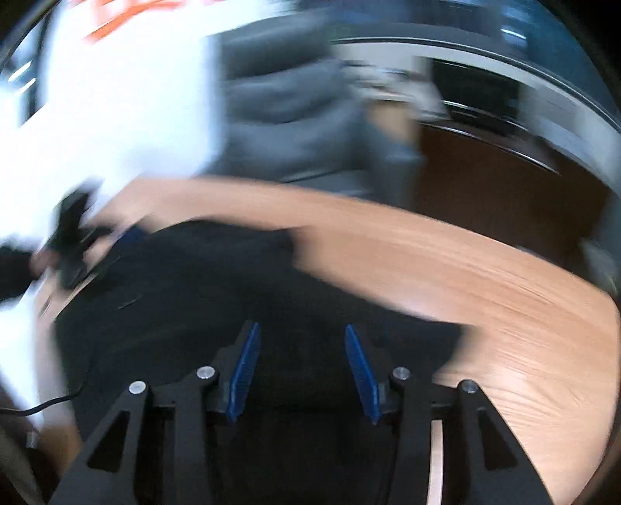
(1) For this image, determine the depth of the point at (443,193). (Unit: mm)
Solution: 871 mm from the camera.
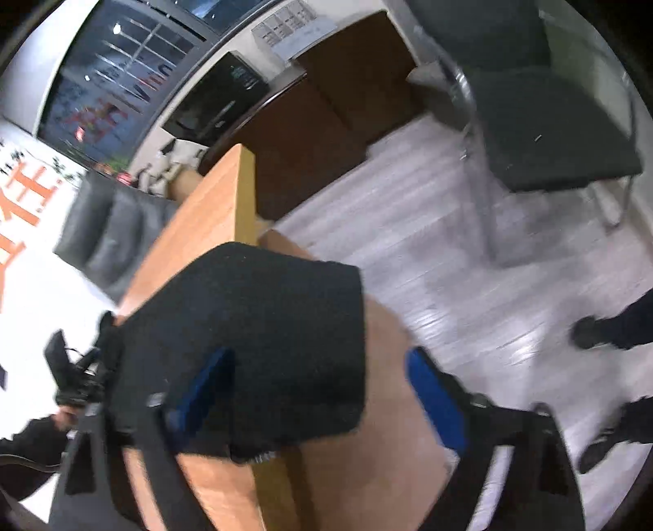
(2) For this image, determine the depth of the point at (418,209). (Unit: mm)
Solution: 839 mm from the camera.
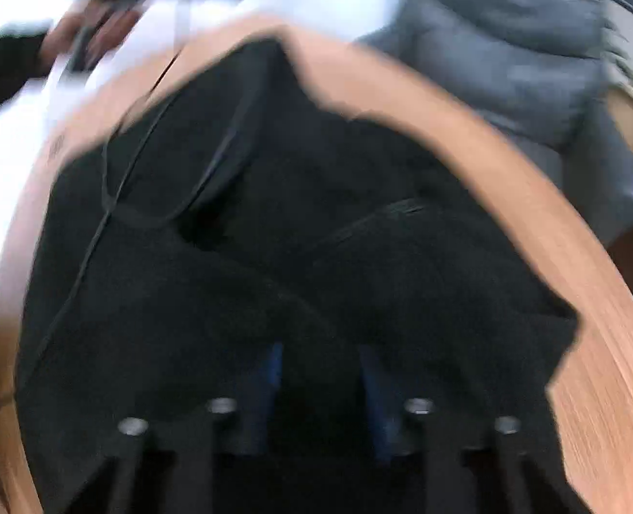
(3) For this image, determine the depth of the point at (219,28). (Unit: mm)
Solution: 545 mm from the camera.
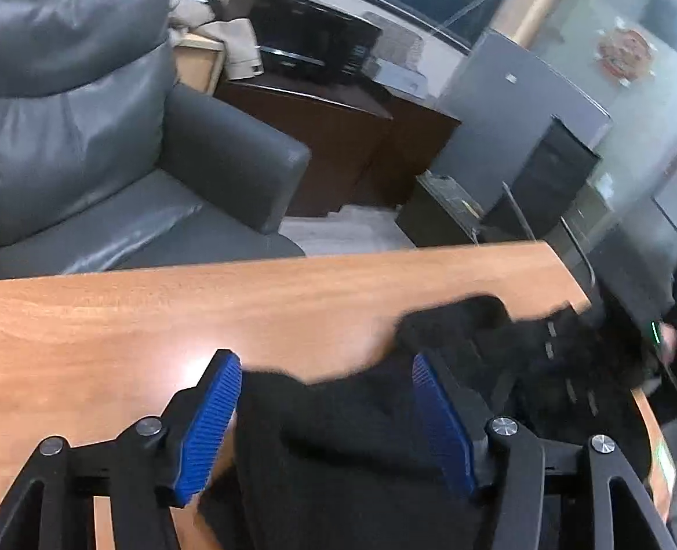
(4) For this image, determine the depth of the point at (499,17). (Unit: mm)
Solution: 1458 mm from the camera.
